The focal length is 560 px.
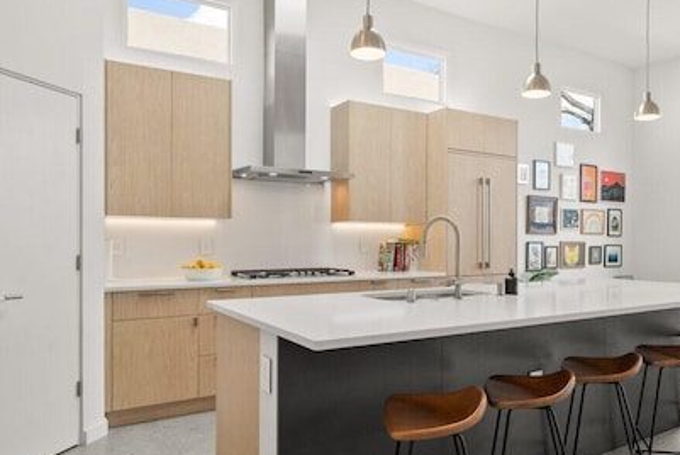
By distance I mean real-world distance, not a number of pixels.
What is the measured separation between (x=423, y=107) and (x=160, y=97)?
107 inches

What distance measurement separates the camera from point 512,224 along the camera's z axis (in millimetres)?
5644

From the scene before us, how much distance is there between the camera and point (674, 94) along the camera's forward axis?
703 centimetres

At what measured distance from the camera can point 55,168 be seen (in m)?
3.30

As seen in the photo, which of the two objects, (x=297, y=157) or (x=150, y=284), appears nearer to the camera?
(x=150, y=284)

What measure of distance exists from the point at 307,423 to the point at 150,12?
3696 mm

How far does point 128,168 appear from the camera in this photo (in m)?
4.01

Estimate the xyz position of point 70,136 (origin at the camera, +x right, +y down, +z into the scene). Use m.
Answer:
(-1.54, -0.52, 3.41)

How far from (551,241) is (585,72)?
2318mm

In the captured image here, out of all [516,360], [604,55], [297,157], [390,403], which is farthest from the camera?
[604,55]

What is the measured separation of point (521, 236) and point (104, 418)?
472 centimetres

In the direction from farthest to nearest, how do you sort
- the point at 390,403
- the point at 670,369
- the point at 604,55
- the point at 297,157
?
the point at 604,55
the point at 297,157
the point at 670,369
the point at 390,403

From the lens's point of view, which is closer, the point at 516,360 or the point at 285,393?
the point at 285,393

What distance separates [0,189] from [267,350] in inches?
70.4

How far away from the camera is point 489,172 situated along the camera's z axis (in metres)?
5.48

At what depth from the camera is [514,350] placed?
2.62 meters

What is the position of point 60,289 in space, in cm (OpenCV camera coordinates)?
(-157, 35, 333)

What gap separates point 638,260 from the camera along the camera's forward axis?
7.44 metres

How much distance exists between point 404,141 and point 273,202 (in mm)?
1341

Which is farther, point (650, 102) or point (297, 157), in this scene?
point (297, 157)

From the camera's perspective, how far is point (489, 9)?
5.83m

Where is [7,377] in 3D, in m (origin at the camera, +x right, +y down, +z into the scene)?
(-1.68, 0.77, 3.01)

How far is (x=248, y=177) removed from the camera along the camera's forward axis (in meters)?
4.76
